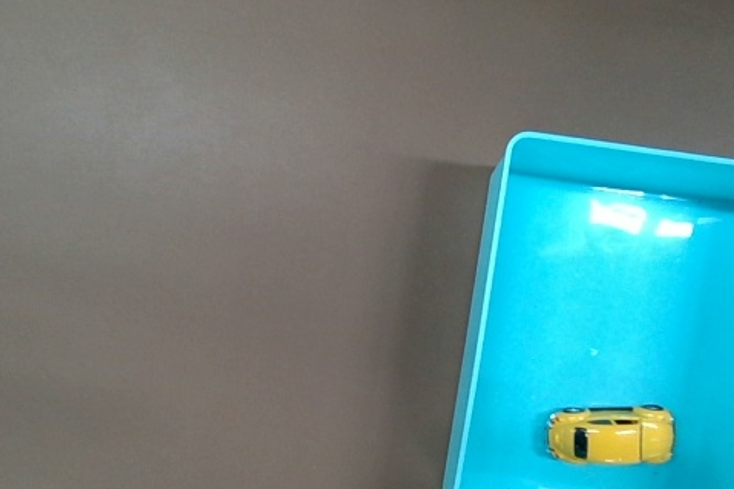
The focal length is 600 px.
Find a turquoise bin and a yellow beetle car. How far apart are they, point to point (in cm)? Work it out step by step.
Turquoise bin: pixel (648, 275), depth ≈ 50.2 cm
Yellow beetle car: pixel (609, 436), depth ≈ 48.0 cm
Gap in the image plane ≈ 13.9 cm
Depth gap = 50.2 - 48.0 = 2.2 cm
Total distance = √(gap in the image plane² + depth gap²) = √(13.9² + 2.2²) = 14.1 cm
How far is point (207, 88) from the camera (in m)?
0.50
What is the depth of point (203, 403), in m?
0.53
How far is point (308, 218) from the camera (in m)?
0.51
